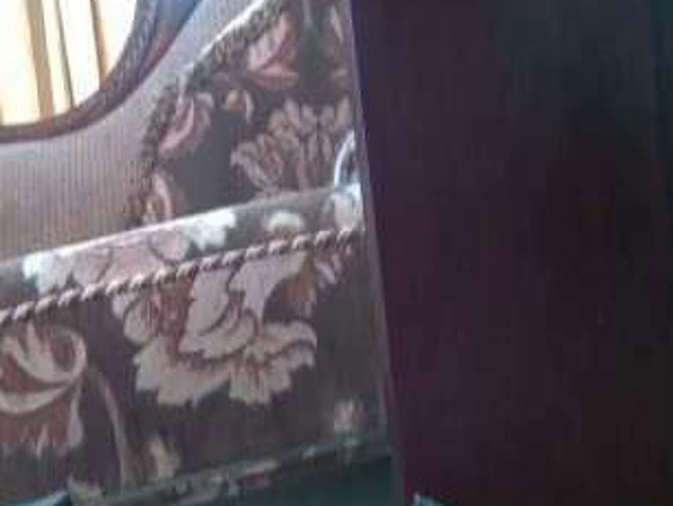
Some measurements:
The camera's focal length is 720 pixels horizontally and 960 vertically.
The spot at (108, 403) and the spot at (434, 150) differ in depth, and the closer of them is the spot at (434, 150).
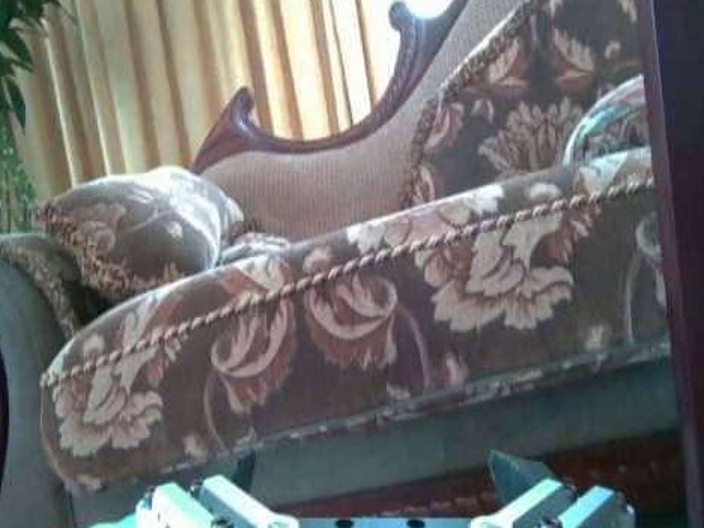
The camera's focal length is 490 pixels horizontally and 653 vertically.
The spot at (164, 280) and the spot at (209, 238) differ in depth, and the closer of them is the spot at (164, 280).
